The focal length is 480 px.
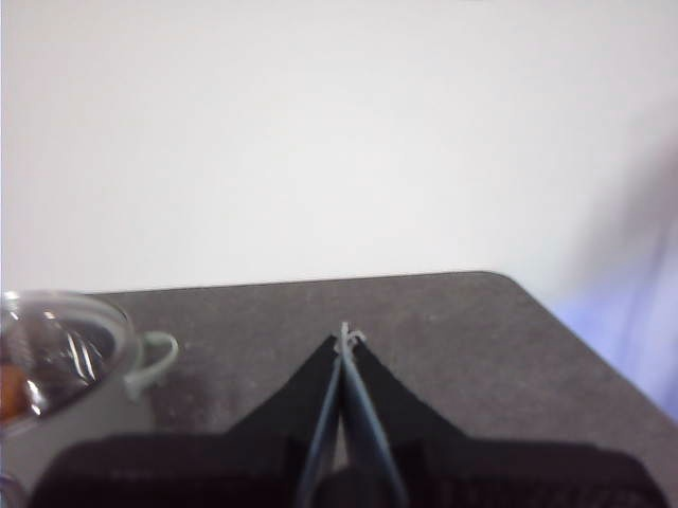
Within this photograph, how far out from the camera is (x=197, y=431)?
1.638ft

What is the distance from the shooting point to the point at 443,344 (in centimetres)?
66.1

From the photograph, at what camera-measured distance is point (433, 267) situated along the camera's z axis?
2.877 feet

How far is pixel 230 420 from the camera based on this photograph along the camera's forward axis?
0.51 metres

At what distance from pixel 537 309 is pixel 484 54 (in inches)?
15.93

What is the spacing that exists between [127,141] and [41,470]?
0.52 meters

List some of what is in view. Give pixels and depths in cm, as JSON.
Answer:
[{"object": "potato", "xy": [9, 394], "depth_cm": 40.0}, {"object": "lid", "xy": [64, 339], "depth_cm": 47.1}]

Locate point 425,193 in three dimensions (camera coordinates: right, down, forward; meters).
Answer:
(0.132, -0.101, 0.811)

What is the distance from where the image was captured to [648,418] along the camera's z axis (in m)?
0.52

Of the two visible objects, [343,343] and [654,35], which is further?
[654,35]

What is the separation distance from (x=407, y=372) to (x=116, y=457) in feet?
1.86

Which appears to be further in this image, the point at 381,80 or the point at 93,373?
the point at 381,80

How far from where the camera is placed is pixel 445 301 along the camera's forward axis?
789 millimetres

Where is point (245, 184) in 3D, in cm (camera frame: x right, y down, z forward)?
(-16.6, -11.0, 77.2)

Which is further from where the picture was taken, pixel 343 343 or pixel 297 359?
pixel 297 359

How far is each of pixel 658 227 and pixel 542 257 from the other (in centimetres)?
21.3

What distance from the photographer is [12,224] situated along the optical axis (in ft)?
2.46

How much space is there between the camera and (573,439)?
492 mm
